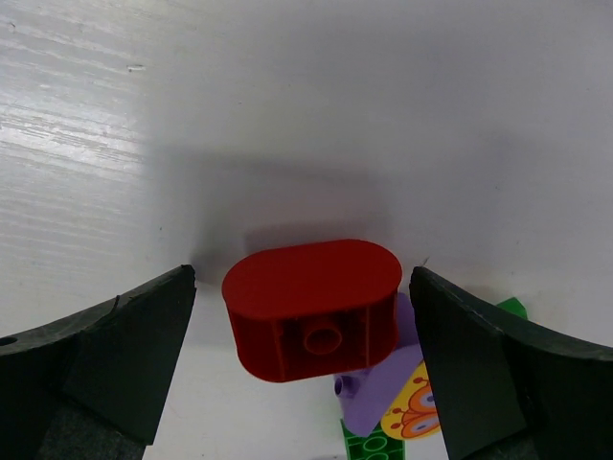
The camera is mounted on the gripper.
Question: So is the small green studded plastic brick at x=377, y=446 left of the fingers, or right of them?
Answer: right

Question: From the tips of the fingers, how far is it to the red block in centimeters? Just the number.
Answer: 3.1

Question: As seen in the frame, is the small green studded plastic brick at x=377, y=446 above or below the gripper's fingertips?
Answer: below

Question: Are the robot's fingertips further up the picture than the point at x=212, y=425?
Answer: yes

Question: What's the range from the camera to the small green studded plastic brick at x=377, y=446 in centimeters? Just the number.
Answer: 20.2

